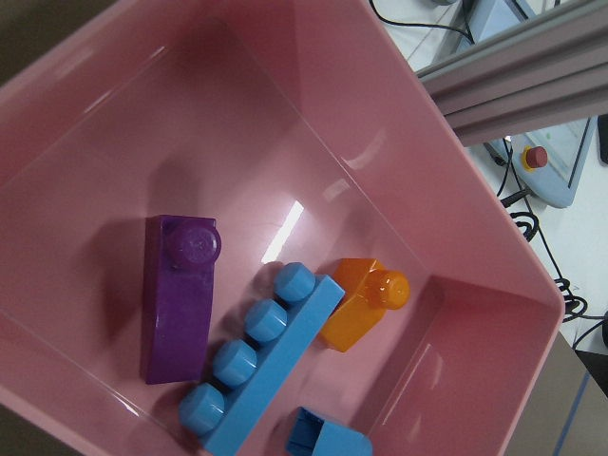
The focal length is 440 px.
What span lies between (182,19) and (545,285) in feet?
0.98

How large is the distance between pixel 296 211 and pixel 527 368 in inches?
7.79

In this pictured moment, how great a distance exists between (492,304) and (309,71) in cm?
23.7

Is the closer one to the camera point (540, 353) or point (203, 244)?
point (203, 244)

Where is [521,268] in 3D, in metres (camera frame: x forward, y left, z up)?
(0.320, -0.157, -0.027)

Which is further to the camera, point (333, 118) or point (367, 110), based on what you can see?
point (333, 118)

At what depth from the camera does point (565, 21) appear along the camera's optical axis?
0.752 ft

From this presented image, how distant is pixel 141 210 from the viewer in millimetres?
270

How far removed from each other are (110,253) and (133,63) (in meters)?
0.11

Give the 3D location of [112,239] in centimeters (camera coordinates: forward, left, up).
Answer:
(26.2, 11.4, -0.5)

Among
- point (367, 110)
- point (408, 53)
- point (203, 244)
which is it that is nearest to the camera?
point (203, 244)

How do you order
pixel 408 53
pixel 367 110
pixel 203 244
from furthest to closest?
pixel 408 53 > pixel 367 110 > pixel 203 244

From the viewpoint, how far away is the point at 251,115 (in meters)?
0.31

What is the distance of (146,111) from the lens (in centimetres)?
27.3

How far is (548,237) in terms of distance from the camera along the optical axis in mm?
690

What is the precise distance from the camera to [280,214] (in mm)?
321

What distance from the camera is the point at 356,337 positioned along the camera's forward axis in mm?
321

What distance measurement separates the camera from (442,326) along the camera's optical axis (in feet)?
1.27

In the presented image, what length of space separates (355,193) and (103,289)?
19.8 centimetres

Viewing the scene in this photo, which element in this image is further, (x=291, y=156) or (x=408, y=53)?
(x=408, y=53)

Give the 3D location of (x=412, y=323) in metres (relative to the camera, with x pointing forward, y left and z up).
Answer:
(0.384, -0.094, -0.081)

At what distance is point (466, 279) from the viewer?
0.37 metres

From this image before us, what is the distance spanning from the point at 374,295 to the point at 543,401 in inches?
12.52
